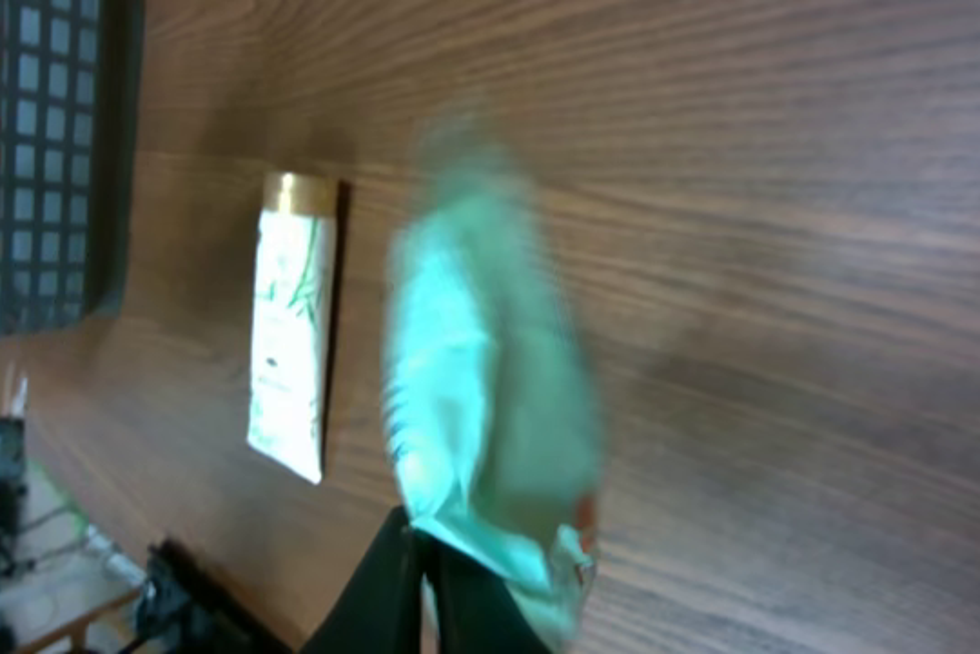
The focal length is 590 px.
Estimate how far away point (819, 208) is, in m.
0.229
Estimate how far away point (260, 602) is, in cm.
47.7
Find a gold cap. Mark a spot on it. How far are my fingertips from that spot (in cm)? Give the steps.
Where the fingertips would meet: at (430, 540), depth ≈ 9.5 cm
Gold cap: at (298, 193), depth ≈ 36.2 cm
Forward = object depth − fingertip depth = 36.2 − 9.5 = 26.7 cm
Right of the fingertips ≈ -8.2 cm
Down from the fingertips ≈ -11.5 cm
Distance = √(forward² + right² + down²) = √(26.7² + (-8.2)² + (-11.5)²) = 30.2 cm
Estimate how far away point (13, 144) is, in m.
0.490
